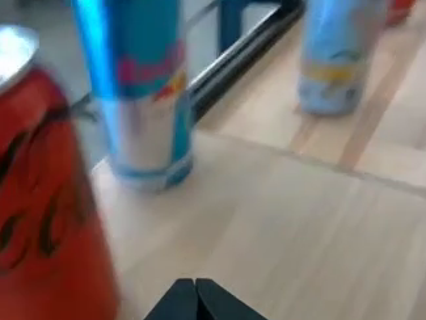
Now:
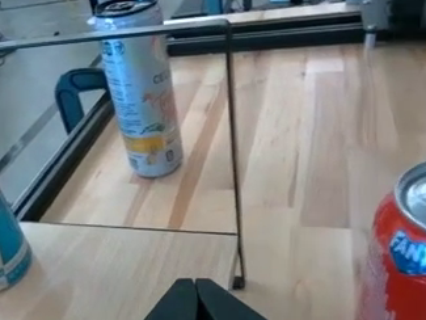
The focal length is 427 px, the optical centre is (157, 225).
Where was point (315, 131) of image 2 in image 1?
out of view
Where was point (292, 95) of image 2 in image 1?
out of view
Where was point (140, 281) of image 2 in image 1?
[318, 222]
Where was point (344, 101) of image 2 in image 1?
out of view
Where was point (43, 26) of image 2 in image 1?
out of view
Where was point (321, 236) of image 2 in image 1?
out of view
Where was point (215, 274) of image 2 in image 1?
[414, 238]
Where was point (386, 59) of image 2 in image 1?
out of view
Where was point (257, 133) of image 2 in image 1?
out of view
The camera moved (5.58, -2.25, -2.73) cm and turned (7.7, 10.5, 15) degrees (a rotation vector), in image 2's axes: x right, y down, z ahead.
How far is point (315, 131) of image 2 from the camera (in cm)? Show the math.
In image 1: out of view, so can't triangulate
Depth by eye ≈ 43.9 cm
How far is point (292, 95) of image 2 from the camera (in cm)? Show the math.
In image 1: out of view, so can't triangulate
Depth by eye ≈ 50.5 cm
